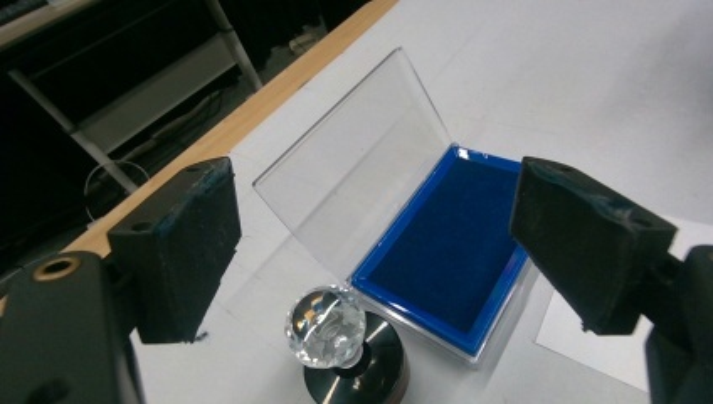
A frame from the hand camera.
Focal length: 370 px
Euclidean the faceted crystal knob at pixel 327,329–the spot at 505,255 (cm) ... 11.7
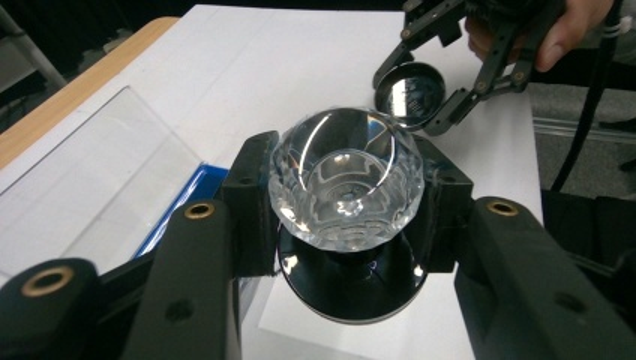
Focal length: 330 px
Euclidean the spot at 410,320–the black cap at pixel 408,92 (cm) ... 16.1
